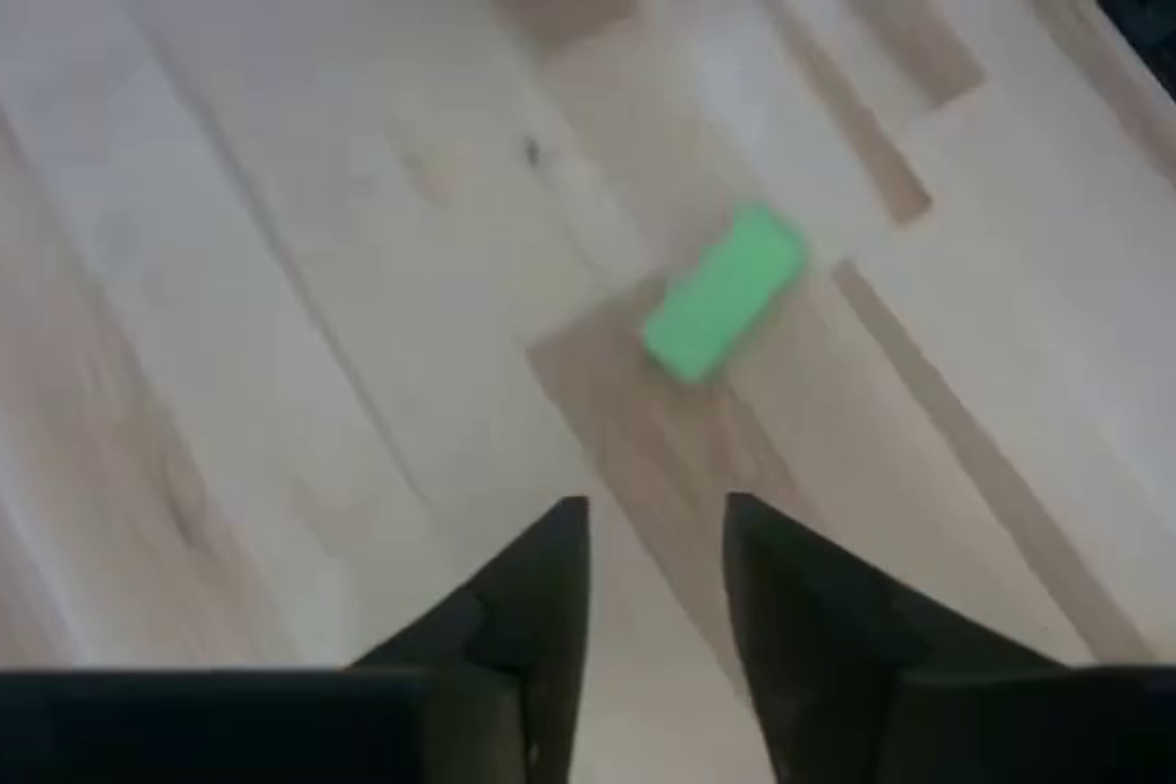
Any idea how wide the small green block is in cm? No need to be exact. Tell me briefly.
Something like 2 cm.

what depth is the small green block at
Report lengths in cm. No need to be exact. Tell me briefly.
That's 20 cm.

